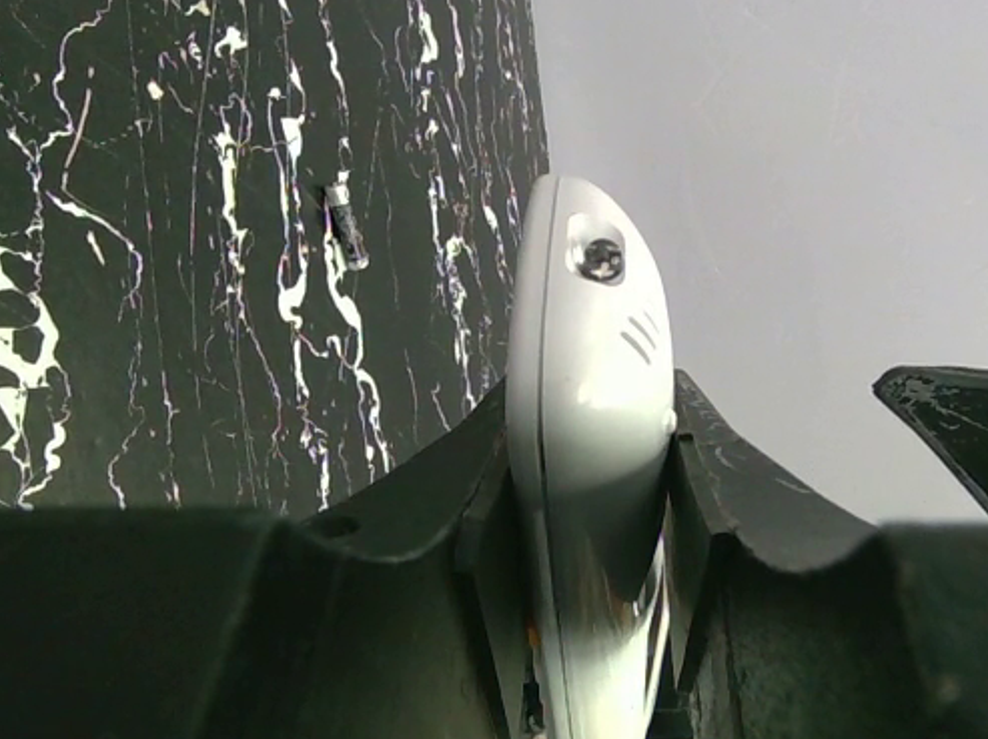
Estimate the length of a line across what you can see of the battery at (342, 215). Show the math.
True span: about 4.3 cm
Opposite edges: (332, 182), (359, 268)
Span in pixels = sqrt((359 - 332)^2 + (268 - 182)^2) = 90 px
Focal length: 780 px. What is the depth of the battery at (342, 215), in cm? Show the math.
Depth = focal length * true span / span in pixels = 780 * 4.3 / 90 = 37.3 cm
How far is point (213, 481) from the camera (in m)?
0.279
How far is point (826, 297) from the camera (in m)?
0.768
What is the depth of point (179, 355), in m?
0.271
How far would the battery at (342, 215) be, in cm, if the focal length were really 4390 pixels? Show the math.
Depth = focal length * true span / span in pixels = 4390 * 4.3 / 90 = 209.7 cm
